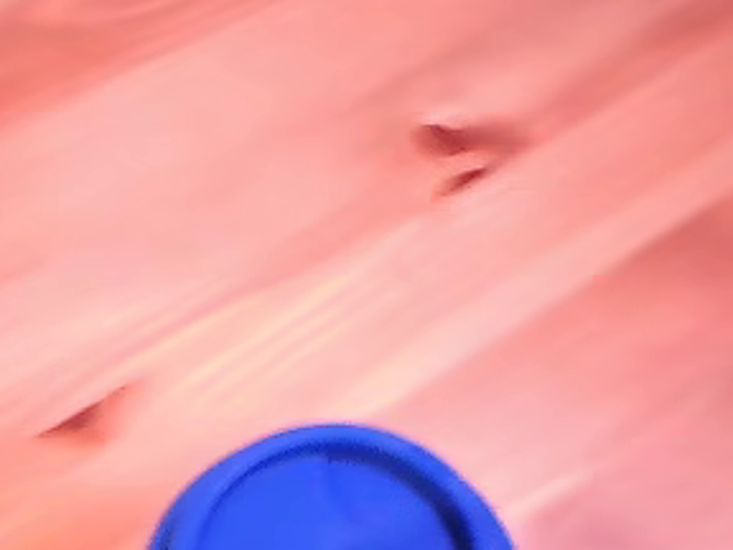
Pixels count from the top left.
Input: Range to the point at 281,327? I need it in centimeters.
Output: 31.5 centimeters.
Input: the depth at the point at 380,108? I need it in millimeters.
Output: 356 millimeters.
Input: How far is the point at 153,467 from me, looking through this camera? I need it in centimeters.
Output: 29.1 centimeters.
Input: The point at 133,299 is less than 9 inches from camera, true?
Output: No.
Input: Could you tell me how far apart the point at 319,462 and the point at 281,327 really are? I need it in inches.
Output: 8.5 inches.
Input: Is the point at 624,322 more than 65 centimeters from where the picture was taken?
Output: No.
